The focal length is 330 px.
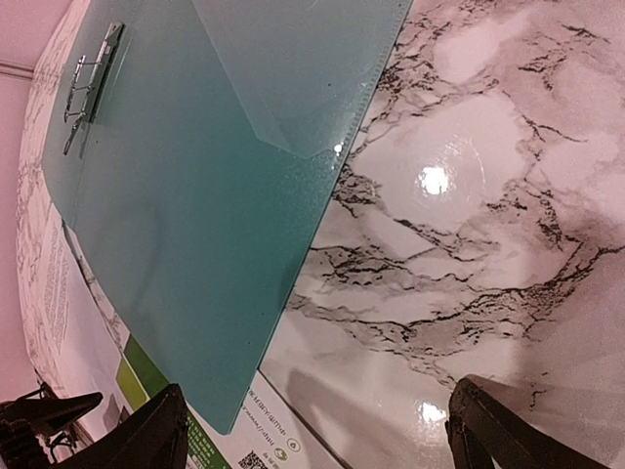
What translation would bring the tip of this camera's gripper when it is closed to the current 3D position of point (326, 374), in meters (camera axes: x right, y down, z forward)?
(0.004, 0.002, 0.028)

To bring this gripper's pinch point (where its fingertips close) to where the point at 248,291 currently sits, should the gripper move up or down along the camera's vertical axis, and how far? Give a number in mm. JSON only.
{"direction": "up", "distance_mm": 27}

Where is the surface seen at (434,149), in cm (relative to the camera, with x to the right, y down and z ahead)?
(3.9, -2.7, 10.0)

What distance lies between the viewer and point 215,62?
15.6cm

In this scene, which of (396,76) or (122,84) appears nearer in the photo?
(396,76)

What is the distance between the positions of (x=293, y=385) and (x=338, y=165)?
0.296ft

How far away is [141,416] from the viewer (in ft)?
0.231

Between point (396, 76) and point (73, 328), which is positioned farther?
point (73, 328)

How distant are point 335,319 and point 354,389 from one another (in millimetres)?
28

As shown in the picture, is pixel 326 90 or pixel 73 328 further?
pixel 73 328

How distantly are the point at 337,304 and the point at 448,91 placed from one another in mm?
84

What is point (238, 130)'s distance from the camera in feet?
0.475

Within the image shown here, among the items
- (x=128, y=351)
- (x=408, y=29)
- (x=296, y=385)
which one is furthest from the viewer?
(x=128, y=351)

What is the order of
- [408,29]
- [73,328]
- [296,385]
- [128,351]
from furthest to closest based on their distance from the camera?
1. [73,328]
2. [128,351]
3. [296,385]
4. [408,29]

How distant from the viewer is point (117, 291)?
21.2cm

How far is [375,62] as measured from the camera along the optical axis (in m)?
0.110

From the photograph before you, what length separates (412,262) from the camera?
4.11 inches

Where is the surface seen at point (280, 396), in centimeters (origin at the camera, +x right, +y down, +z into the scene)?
(-1.5, 7.1, 13.3)

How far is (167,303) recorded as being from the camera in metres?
0.176

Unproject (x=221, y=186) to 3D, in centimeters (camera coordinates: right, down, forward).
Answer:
(-4.3, -2.2, 15.0)

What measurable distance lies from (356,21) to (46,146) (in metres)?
0.483

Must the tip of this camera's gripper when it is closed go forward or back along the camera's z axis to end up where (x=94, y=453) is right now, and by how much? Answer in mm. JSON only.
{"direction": "back", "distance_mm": 41}

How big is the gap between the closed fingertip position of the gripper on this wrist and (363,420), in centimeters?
3.2

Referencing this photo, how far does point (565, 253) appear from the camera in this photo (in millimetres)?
79

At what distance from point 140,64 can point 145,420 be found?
23.6 cm

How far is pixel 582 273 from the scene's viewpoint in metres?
0.076
